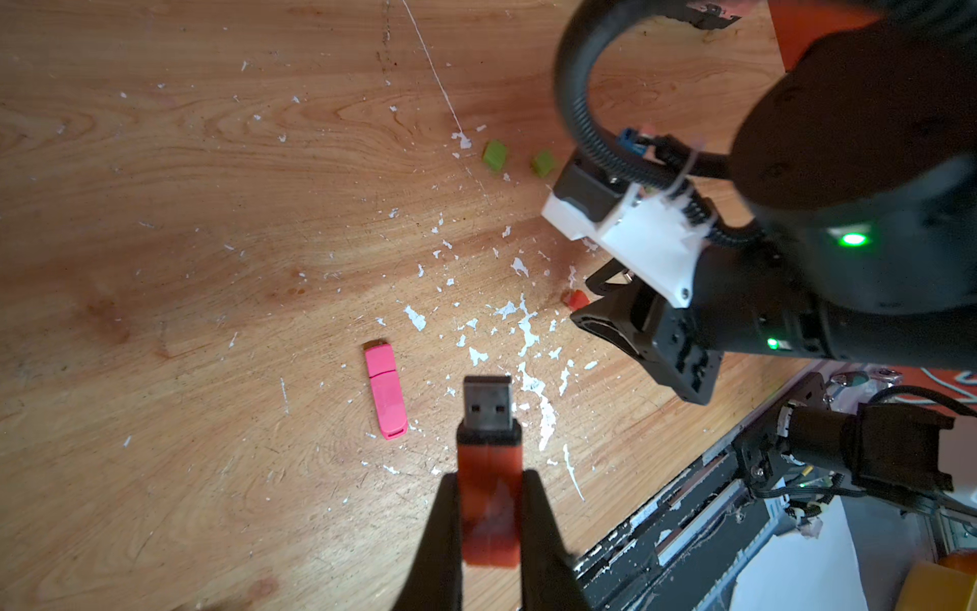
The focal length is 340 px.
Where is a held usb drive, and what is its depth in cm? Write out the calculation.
Location: (489, 460)
Edges: (457, 472), (521, 472)
Size in the image = 521 − 457 = 64 px
Physical size ≈ 1.5 cm
Depth = focal length × physical size / size in the image = 340 × 1.5 / 64 = 8.0 cm
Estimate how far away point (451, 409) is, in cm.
25.8
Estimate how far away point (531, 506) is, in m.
0.07
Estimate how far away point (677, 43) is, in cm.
40.6
